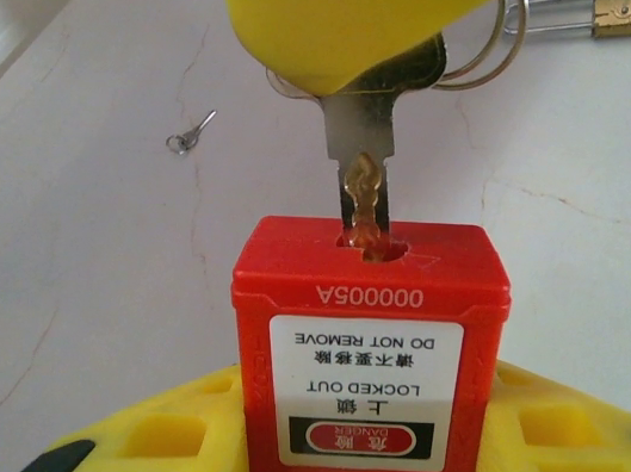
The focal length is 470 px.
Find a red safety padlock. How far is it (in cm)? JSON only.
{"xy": [369, 359], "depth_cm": 6.7}
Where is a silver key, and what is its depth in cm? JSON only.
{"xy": [358, 112], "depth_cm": 6.5}
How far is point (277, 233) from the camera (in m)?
0.075
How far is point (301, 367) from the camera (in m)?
0.068
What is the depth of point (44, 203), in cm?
33.9
